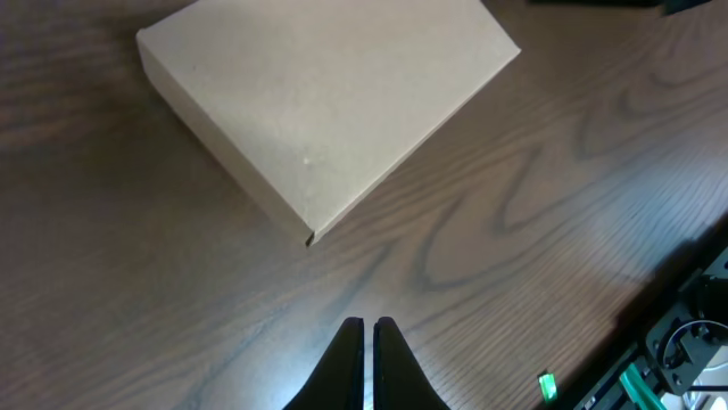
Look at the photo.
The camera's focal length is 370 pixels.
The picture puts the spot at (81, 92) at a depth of 26.0 centimeters.
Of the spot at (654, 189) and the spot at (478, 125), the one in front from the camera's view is the spot at (478, 125).
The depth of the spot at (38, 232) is 23.9 centimeters.
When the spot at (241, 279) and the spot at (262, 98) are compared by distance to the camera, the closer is the spot at (262, 98).
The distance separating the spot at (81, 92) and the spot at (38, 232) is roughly 10.1 centimeters.
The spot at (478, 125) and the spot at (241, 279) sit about 25.7 centimeters from each other.
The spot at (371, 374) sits 28.8 centimeters from the camera.
